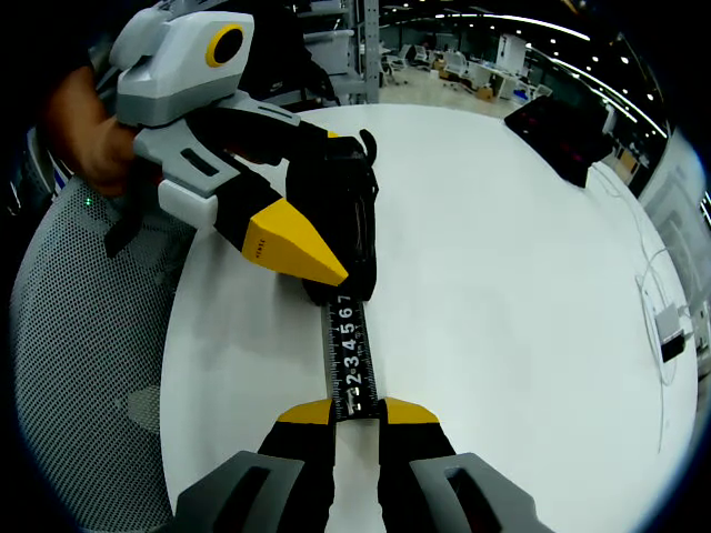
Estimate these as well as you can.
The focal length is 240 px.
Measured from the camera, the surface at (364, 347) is 12 centimetres away.
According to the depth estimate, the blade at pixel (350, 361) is 12 centimetres from the camera.
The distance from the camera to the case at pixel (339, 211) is 11 centimetres.
